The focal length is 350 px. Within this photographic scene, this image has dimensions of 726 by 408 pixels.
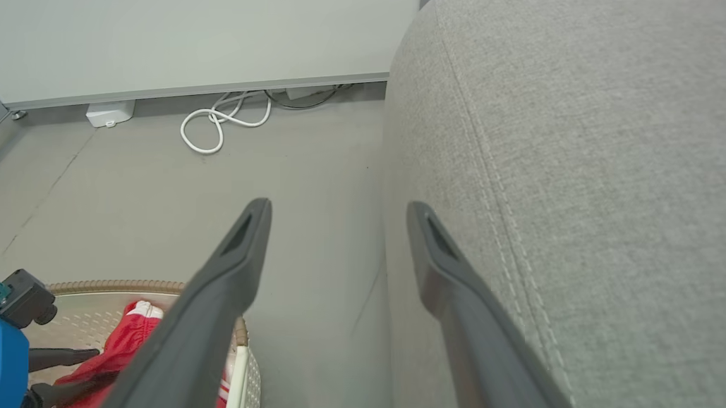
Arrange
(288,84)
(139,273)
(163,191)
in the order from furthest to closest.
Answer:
(288,84) > (163,191) > (139,273)

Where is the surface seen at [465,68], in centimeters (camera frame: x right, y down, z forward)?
(6.5, -8.7, 22.1)

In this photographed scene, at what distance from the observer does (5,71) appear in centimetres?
62.5

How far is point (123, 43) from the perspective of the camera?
604 millimetres

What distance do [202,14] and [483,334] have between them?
2.282ft

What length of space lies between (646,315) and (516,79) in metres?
0.133

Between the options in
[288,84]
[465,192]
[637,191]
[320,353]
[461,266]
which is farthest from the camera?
[288,84]

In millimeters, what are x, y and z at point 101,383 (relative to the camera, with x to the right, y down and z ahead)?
(-236, 164, 294)

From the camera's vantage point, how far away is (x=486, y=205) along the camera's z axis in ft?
0.524

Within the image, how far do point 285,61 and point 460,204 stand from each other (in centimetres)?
59.7

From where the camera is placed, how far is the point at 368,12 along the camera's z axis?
0.595 m

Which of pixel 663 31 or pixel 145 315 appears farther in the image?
pixel 145 315

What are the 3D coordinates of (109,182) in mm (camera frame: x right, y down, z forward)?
(-493, -42, 630)

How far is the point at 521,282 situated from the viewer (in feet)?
0.439

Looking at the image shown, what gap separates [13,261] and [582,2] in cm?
82.1

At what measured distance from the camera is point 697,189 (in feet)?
0.418

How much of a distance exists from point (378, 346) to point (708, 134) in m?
0.388

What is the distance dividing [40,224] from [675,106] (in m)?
0.833

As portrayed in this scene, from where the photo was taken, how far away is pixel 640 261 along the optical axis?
11.9 centimetres

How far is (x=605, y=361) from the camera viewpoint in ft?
0.354

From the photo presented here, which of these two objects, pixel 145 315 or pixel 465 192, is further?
pixel 145 315

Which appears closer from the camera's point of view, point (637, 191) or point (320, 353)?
point (637, 191)

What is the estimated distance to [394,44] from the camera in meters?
0.645
